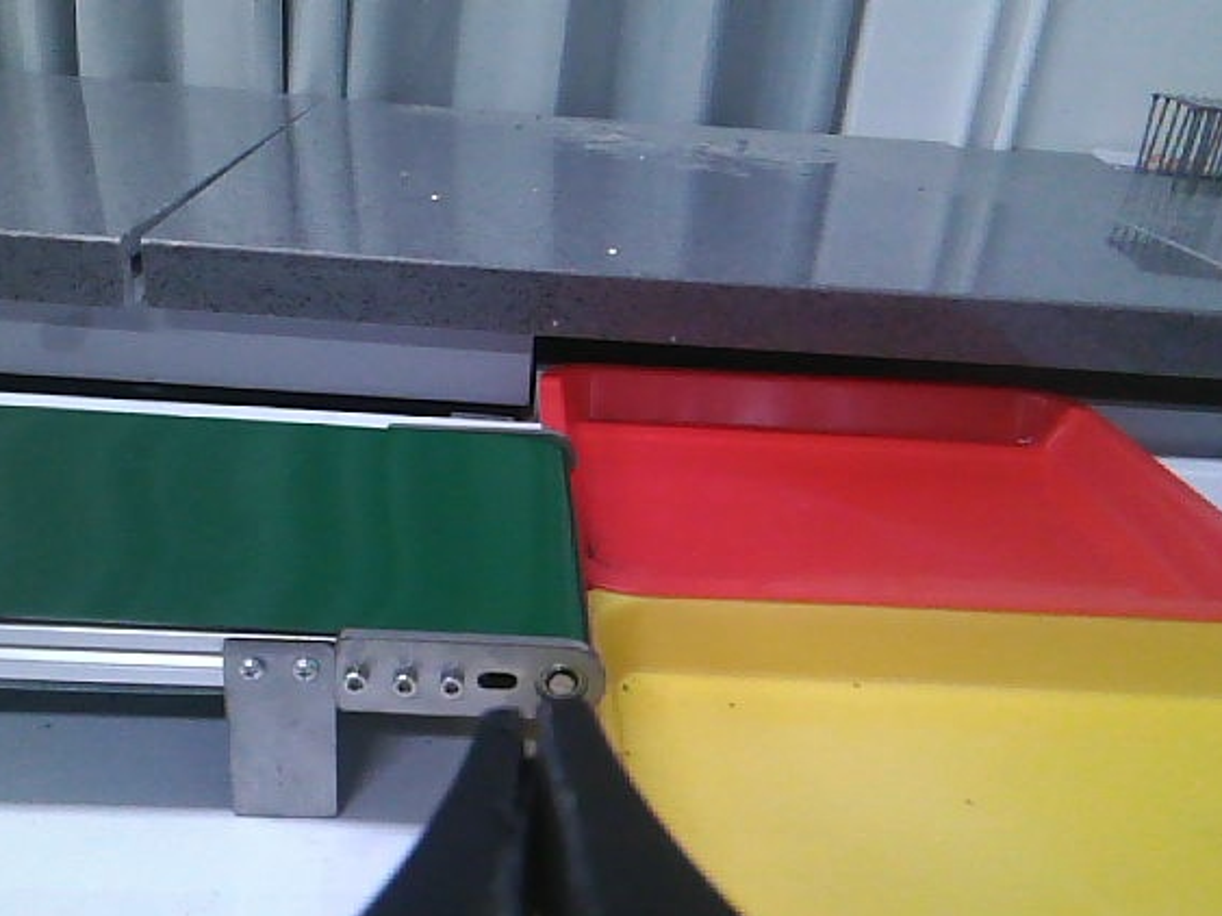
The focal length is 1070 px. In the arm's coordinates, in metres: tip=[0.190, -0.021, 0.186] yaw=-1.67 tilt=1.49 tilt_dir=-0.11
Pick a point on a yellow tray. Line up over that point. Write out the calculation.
Yellow tray: at (966, 812)
Going straight down, the gripper lands: below the image
Gap right in the image ≈ 0.148 m
Gap up in the image ≈ 0.194 m
Image right, in the arm's axes = (cos(yaw), sin(yaw)) = (cos(-1.67), sin(-1.67)) = (-0.099, -0.995)
Image up, in the arm's axes = (-sin(yaw), cos(yaw)) = (0.995, -0.099)
Move = gap right * image right + gap up * image up = 0.148 * (-0.099, -0.995) + 0.194 * (0.995, -0.099) = (0.178, -0.166) m
New position = tip + move = (0.190, -0.021) + (0.178, -0.166) = (0.368, -0.187) m
Length of the move = sqrt(0.178^2 + (-0.166)^2) = 0.243 m
Lined up already (within 0.02 m)? 0.243 >= 0.02, so no
